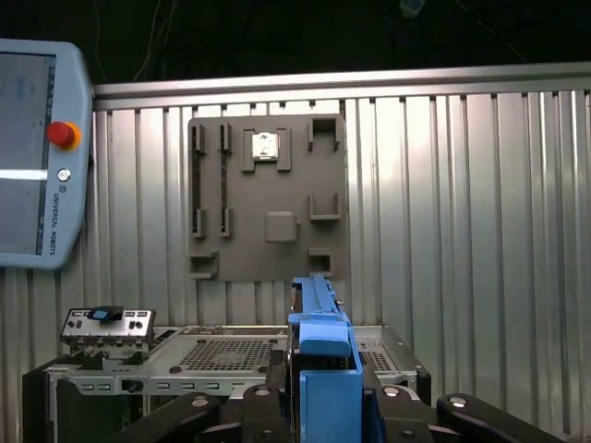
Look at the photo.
**Question:** I need the actual distance from the point at [205, 119] to the point at [442, 20], not the on-screen one.
**Answer:** 1.22 m

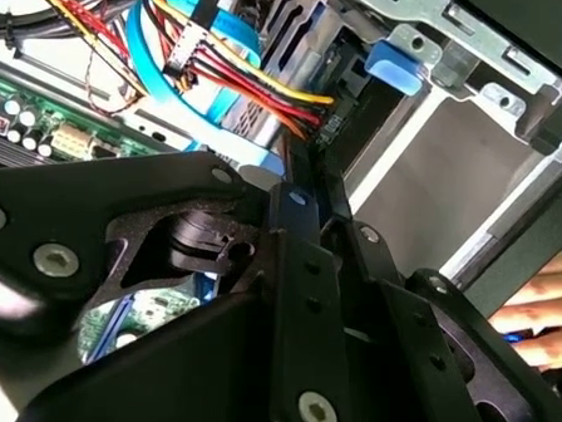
**Question:** I need the actual distance from the point at [280, 368] to the point at [450, 157], not the on-screen one.
**Answer:** 0.19 m

